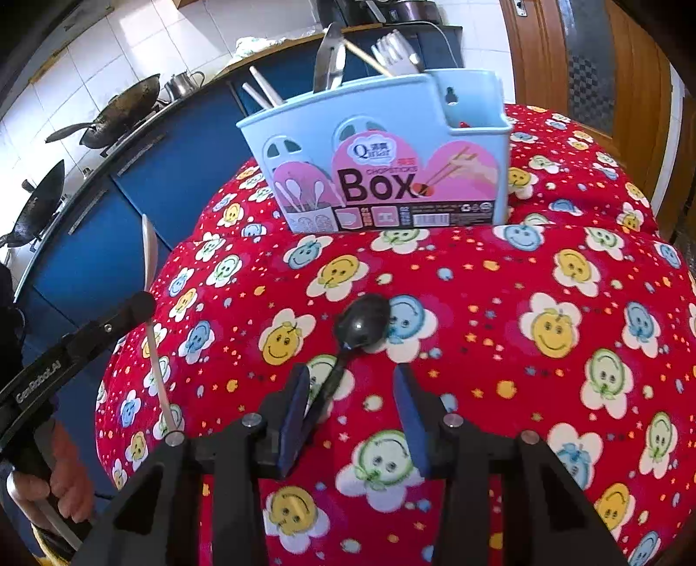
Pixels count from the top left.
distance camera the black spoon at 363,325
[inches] About 5.5 in.
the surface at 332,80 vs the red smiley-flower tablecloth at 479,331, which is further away The surface at 332,80.
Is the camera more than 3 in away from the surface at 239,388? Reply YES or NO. YES.
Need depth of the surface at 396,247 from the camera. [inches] About 7.0 in.
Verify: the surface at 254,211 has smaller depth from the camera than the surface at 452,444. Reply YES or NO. NO.
